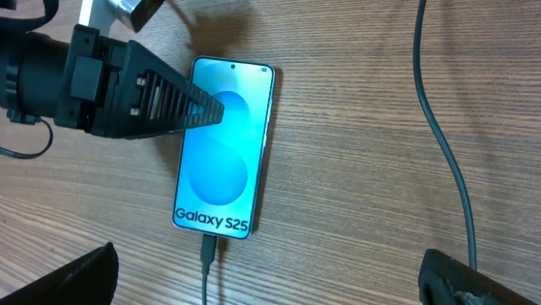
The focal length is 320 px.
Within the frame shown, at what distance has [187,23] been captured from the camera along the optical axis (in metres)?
0.295

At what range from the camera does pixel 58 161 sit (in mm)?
369

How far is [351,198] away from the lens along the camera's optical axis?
233 millimetres

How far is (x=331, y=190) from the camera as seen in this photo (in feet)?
0.786

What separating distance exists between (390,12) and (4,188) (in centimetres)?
50.4

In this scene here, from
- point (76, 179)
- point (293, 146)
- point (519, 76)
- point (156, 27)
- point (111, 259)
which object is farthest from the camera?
point (76, 179)

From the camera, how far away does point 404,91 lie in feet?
0.719

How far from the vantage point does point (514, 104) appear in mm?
193

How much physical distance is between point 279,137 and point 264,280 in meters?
0.119

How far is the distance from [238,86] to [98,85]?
10.3 centimetres

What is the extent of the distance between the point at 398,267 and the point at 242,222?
12.1 cm

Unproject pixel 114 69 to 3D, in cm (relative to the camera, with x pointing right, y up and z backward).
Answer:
(-10.3, 5.5, -20.5)

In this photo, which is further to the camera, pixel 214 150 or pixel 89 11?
pixel 214 150

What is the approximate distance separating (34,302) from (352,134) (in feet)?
0.679

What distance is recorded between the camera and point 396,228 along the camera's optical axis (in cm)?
22.1

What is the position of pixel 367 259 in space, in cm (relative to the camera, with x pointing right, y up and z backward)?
(7.0, -7.8, -22.9)

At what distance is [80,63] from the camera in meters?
0.187

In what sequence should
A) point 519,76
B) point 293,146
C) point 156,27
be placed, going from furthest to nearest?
point 156,27 → point 293,146 → point 519,76

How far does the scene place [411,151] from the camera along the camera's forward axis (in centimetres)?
21.7

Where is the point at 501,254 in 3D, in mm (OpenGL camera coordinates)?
(145, -64, -196)

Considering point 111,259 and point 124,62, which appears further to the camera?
point 124,62

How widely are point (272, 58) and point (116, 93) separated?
0.404 feet

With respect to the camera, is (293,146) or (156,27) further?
(156,27)
